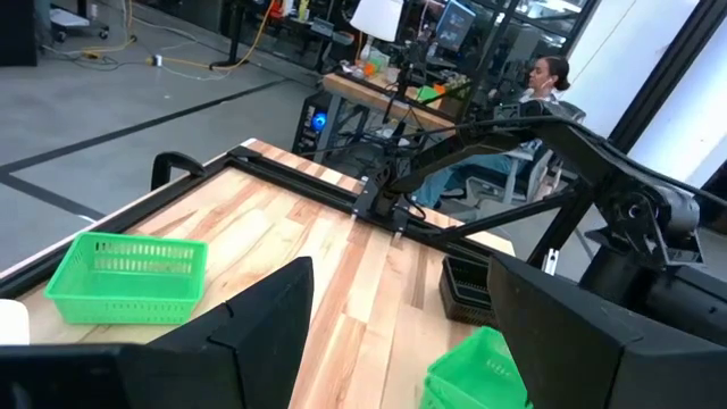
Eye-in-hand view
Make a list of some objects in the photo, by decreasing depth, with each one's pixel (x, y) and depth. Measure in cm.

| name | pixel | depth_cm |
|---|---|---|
| computer monitor | [456, 21] | 356.7 |
| black computer tower | [314, 119] | 296.6 |
| wooden desk | [342, 89] | 210.4 |
| black plastic basket | [466, 298] | 62.7 |
| wooden desk | [378, 322] | 58.9 |
| green plastic basket | [481, 372] | 54.8 |
| green plastic basket | [101, 278] | 47.9 |

